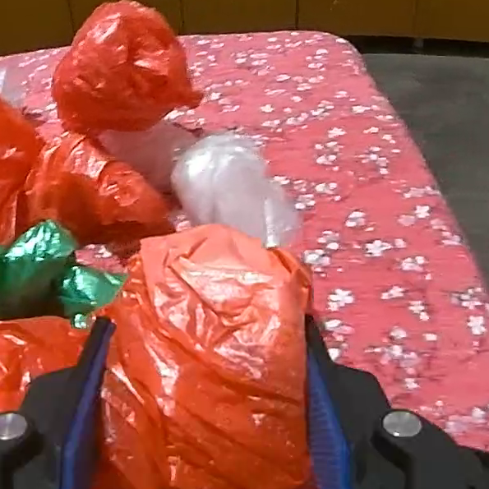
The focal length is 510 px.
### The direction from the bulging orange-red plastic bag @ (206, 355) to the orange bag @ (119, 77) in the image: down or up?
Up

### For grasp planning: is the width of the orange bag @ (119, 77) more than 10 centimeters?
Nope

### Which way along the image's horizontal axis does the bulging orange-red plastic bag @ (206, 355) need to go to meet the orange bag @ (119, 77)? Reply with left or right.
Left

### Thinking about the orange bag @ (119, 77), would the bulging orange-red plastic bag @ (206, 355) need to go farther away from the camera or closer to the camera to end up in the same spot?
Farther

